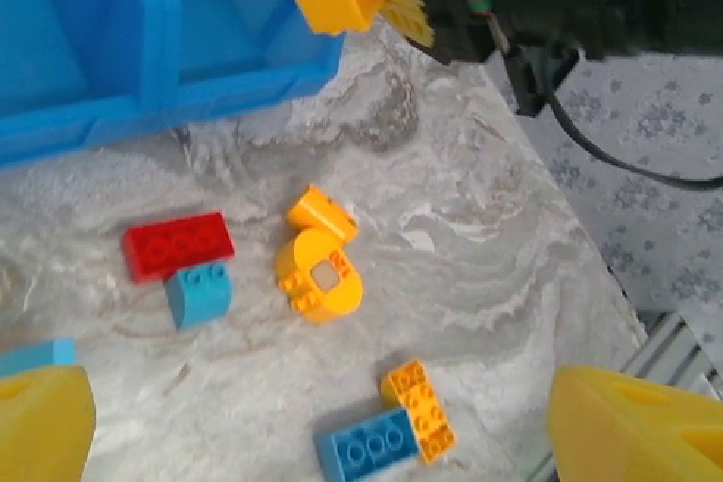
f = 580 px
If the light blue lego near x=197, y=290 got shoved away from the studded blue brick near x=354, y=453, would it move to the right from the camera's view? no
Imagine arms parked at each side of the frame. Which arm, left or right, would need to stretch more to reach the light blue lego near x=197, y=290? right
